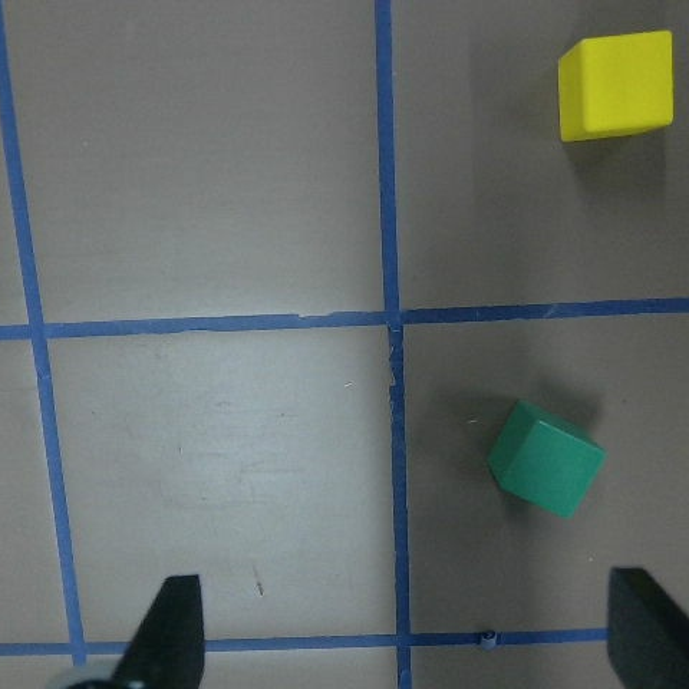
> How far do the arm's fingertips sit from the yellow cube at pixel [613, 78]? Use inches.
12.6
> Could you tell me how far to the left or right the green cube at pixel [543, 460] is from the fingers? Use inches. Count right as positive.
4.1
> Is the green cube at pixel [543, 460] beyond where the jaws end up after a 20 inches advance along their pointing direction? Write 1 for yes and 0 for no.
0
